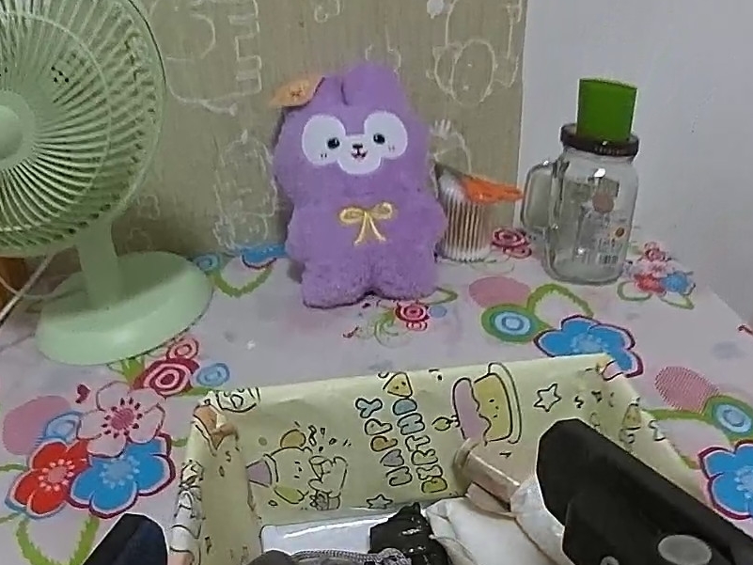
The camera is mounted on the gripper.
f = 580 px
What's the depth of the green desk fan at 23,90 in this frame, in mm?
About 263mm.
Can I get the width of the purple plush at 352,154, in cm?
About 12.3cm.
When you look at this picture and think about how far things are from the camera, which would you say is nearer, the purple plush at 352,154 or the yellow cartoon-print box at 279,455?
The yellow cartoon-print box.
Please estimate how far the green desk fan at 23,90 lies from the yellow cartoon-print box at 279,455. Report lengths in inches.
About 10.4in.
